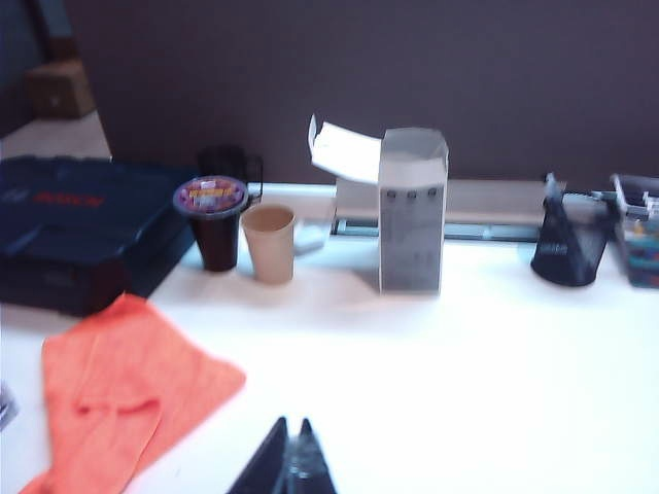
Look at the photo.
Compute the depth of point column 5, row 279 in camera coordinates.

Point column 5, row 279 is at a depth of 60.7 cm.

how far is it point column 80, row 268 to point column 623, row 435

The distance separating point column 80, row 268 and point column 623, row 435 is roughly 60.7 cm.

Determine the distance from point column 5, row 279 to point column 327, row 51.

The distance from point column 5, row 279 to point column 327, row 51 is 54.8 cm.

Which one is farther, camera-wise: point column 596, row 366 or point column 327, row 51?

When point column 596, row 366 and point column 327, row 51 are compared by camera distance, the farther is point column 327, row 51.

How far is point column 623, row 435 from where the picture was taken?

The z-distance from the camera to point column 623, row 435 is 44.5 cm.

